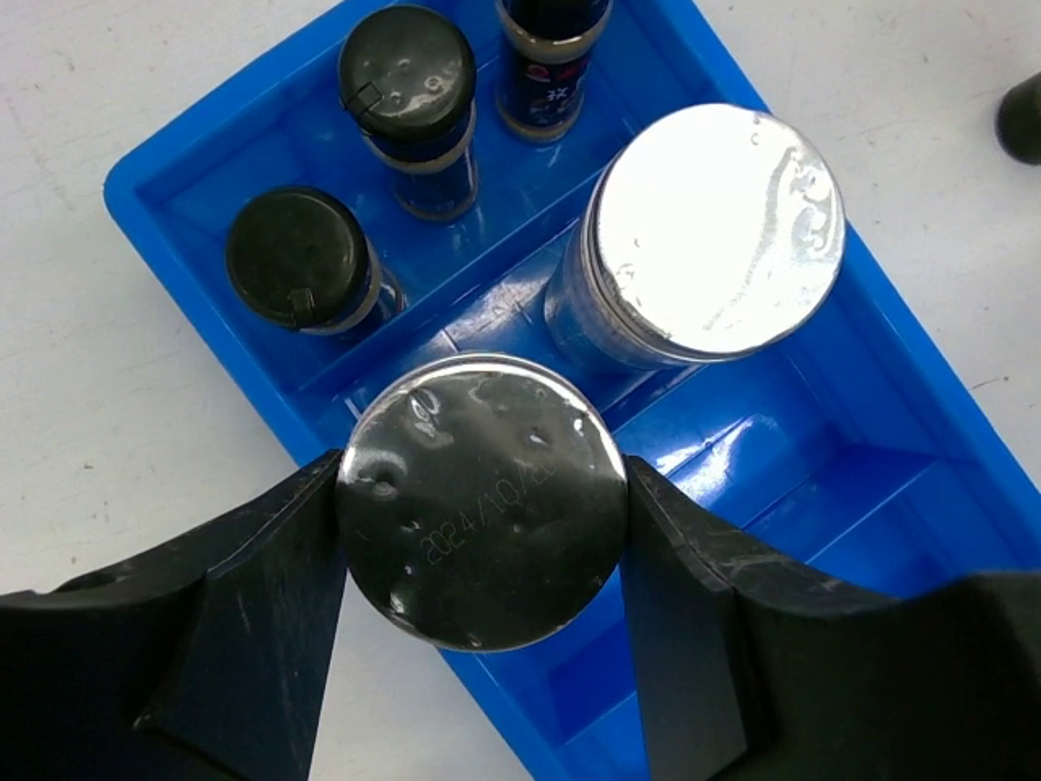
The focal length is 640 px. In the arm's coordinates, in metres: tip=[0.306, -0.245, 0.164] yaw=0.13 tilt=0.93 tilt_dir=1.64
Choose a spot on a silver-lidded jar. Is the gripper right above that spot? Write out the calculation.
Silver-lidded jar: pixel (706, 248)
Spot straight below the gripper: (485, 468)
Gap right in the picture: about 0.049 m
Gap up in the picture: about 0.049 m
Picture right, in the arm's axes = (cos(yaw), sin(yaw)) = (cos(0.13), sin(0.13)) = (0.992, 0.130)
Picture up, in the arm's axes = (-sin(yaw), cos(yaw)) = (-0.130, 0.992)
Move = gap right * picture right + gap up * picture up = 0.049 * (0.992, 0.130) + 0.049 * (-0.130, 0.992) = (0.042, 0.055) m
Target = tip + move = (0.306, -0.245) + (0.042, 0.055) = (0.348, -0.190) m
Length of the move = sqrt(0.042^2 + 0.055^2) = 0.069 m
Lined up (within 0.02 m)? 0.069 >= 0.02, so no
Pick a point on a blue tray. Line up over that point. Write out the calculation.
Blue tray: pixel (840, 443)
Spot straight below the gripper: (485, 468)
Gap right in the picture: about 0.168 m
Gap up in the picture: about 0.002 m
Picture right, in the arm's axes = (cos(yaw), sin(yaw)) = (cos(0.13), sin(0.13)) = (0.992, 0.130)
Picture up, in the arm's axes = (-sin(yaw), cos(yaw)) = (-0.130, 0.992)
Move = gap right * picture right + gap up * picture up = 0.168 * (0.992, 0.130) + 0.002 * (-0.130, 0.992) = (0.166, 0.024) m
Target = tip + move = (0.306, -0.245) + (0.166, 0.024) = (0.472, -0.221) m
Length of the move = sqrt(0.166^2 + 0.024^2) = 0.168 m
Already lined up (within 0.02 m)? 0.168 >= 0.02, so no
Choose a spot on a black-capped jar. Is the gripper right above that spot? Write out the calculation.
Black-capped jar: pixel (407, 61)
Spot straight below the gripper: (485, 468)
Gap right in the picture: about -0.023 m
Gap up in the picture: about 0.116 m
Picture right, in the arm's axes = (cos(yaw), sin(yaw)) = (cos(0.13), sin(0.13)) = (0.992, 0.130)
Picture up, in the arm's axes = (-sin(yaw), cos(yaw)) = (-0.130, 0.992)
Move = gap right * picture right + gap up * picture up = -0.023 * (0.992, 0.130) + 0.116 * (-0.130, 0.992) = (-0.038, 0.112) m
Target = tip + move = (0.306, -0.245) + (-0.038, 0.112) = (0.268, -0.133) m
Length of the move = sqrt((-0.038)^2 + 0.112^2) = 0.118 m
Lined up (within 0.02 m)? 0.118 >= 0.02, so no
